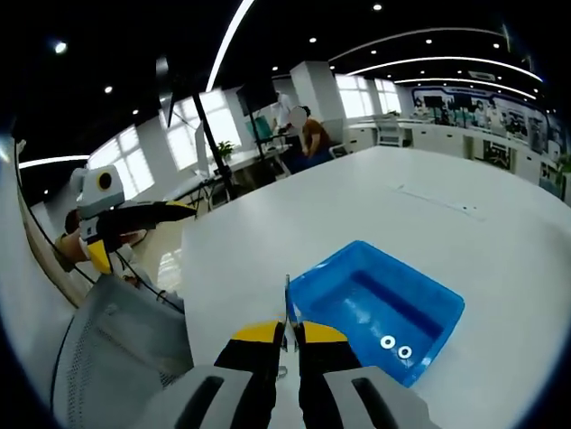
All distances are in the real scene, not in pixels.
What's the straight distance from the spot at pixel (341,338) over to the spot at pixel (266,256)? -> 28.7 centimetres
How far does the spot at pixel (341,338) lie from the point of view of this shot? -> 7.5 centimetres
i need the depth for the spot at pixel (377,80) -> 437.1 centimetres
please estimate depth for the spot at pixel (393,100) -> 481.6 centimetres
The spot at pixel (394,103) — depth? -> 485.5 centimetres
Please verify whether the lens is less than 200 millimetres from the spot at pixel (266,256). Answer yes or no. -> no
